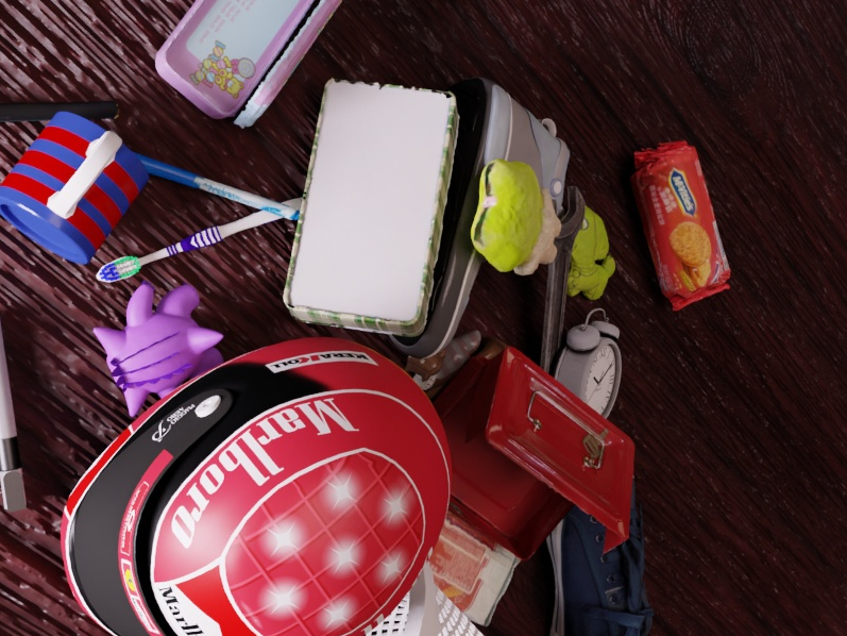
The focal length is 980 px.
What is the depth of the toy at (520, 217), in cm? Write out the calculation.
Opposite edges: (518, 161), (518, 274)
Real size across the line of sight ~ 9.6 cm
Size in the image = 274 - 161 = 113 px
Depth = focal length * real size / size in the image = 980 * 9.6 / 113 = 83.3 cm
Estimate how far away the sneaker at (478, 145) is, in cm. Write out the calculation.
Opposite edges: (489, 79), (422, 356)
Real size across the line of sight ~ 26.0 cm
Size in the image = sqrt((489 - 422)**2 + (356 - 79)**2) = 285 px
Depth = focal length * real size / size in the image = 980 * 26.0 / 285 = 89.4 cm
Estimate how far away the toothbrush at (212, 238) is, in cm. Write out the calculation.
Opposite edges: (96, 278), (301, 198)
Real size across the line of sight ~ 17.3 cm
Size in the image = sqrt((301 - 96)**2 + (278 - 198)**2) = 220 px
Depth = focal length * real size / size in the image = 980 * 17.3 / 220 = 77.1 cm
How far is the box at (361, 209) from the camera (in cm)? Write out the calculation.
Opposite edges: (395, 85), (352, 330)
Real size across the line of sight ~ 20.4 cm
Size in the image = sqrt((395 - 352)**2 + (330 - 85)**2) = 249 px
Depth = focal length * real size / size in the image = 980 * 20.4 / 249 = 80.3 cm
